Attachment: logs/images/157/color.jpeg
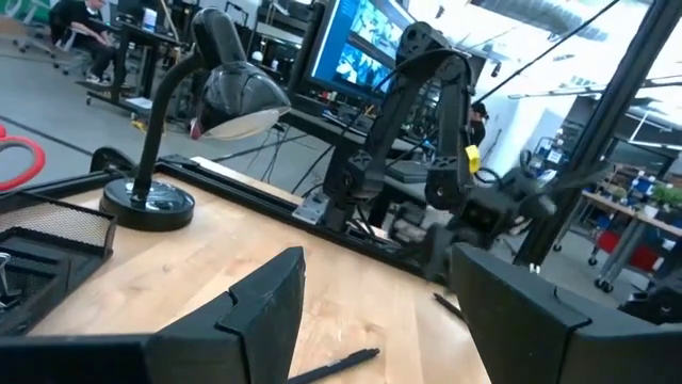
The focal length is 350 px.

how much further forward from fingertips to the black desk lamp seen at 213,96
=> about 35.4 centimeters
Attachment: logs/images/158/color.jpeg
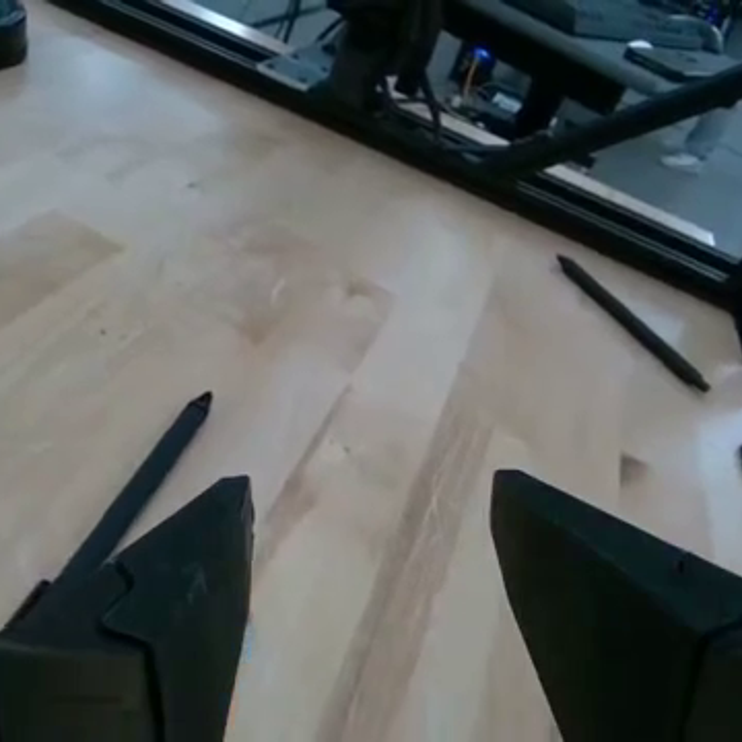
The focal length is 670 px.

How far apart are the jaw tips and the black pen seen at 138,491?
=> about 14.7 centimeters
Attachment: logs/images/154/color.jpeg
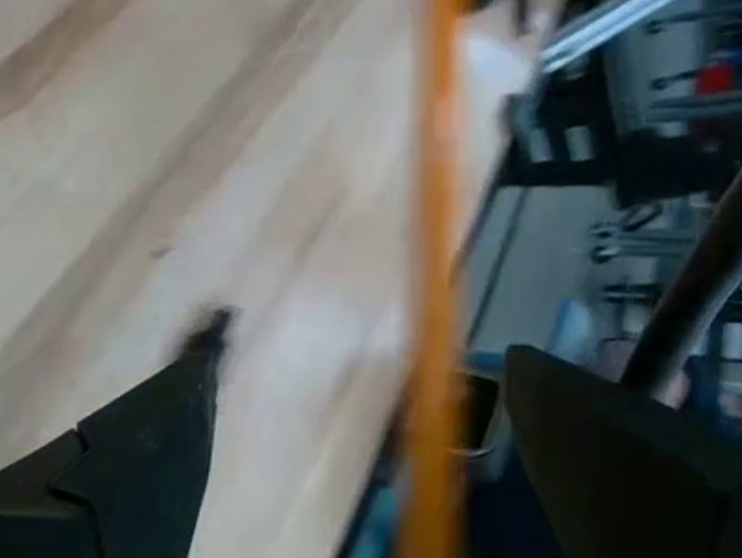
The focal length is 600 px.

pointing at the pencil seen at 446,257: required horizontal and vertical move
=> 1.2 centimeters to the right and 2.4 centimeters up
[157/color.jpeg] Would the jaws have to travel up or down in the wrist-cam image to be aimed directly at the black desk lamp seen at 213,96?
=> up
